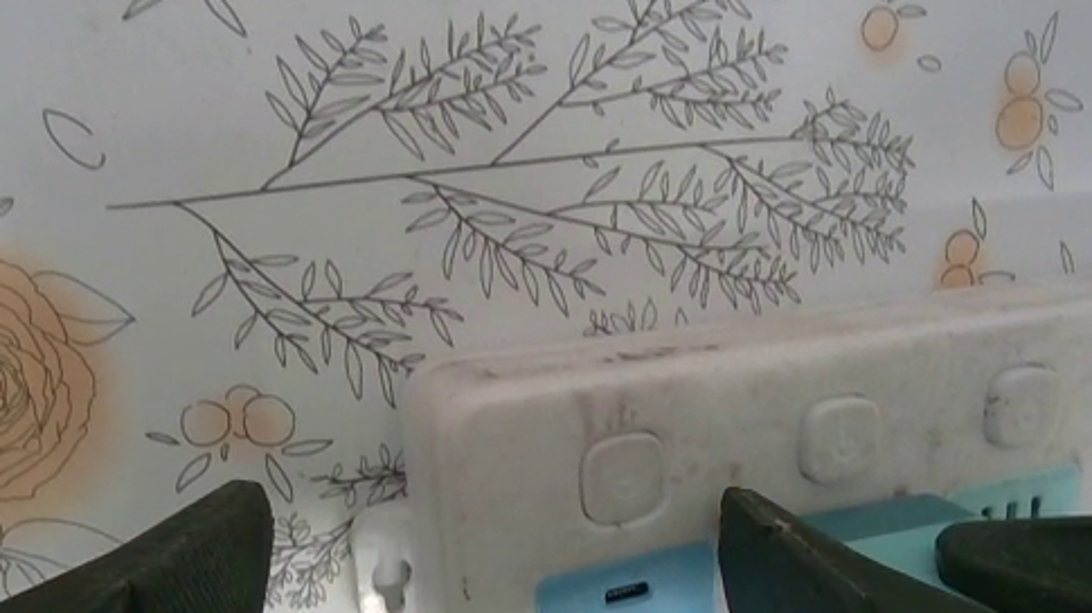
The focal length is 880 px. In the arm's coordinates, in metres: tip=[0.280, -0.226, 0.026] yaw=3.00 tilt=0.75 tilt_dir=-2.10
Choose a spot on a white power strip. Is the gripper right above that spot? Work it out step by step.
White power strip: pixel (584, 456)
Where the gripper would land: (489, 502)
Gap right in the picture ≈ 0.013 m
Gap up in the picture ≈ 0.010 m
Picture right, in the arm's axes = (cos(yaw), sin(yaw)) = (cos(3.00), sin(3.00)) = (-0.990, 0.141)
Picture up, in the arm's axes = (-sin(yaw), cos(yaw)) = (-0.141, -0.990)
Move = gap right * picture right + gap up * picture up = 0.013 * (-0.990, 0.141) + 0.010 * (-0.141, -0.990) = (-0.014, -0.008) m
Target = tip + move = (0.280, -0.226) + (-0.014, -0.008) = (0.266, -0.234) m
Length of the move = sqrt((-0.014)^2 + (-0.008)^2) = 0.016 m
Lined up (within 0.02 m)? 0.016 < 0.02, so yes
